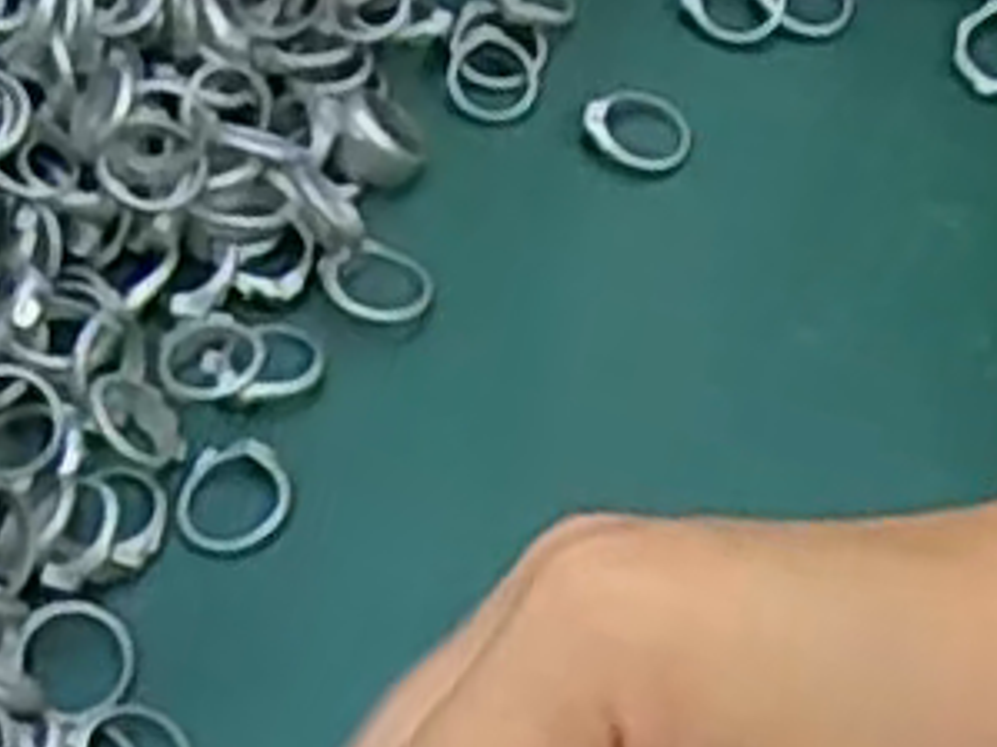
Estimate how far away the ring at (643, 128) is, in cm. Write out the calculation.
Edges: (581, 134), (691, 134)
Physical size ≈ 2.4 cm
Size in the image = 691 - 581 = 110 px
Focal length ≈ 2010 px
Distance from the camera = focal length · physical size / size in the image = 2010 · 2.4 / 110 = 43.9 cm
